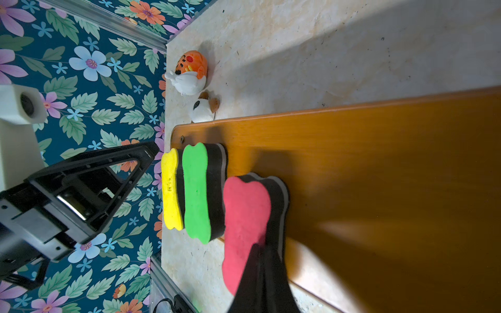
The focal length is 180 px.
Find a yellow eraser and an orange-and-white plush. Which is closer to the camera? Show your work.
Yellow eraser: at (173, 217), depth ≈ 16.4 cm
Orange-and-white plush: at (188, 78), depth ≈ 38.3 cm
Compare the depths: 16.4 < 38.3
Closer to the camera: yellow eraser
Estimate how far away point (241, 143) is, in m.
0.132
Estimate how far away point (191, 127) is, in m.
0.182
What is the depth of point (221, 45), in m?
0.394
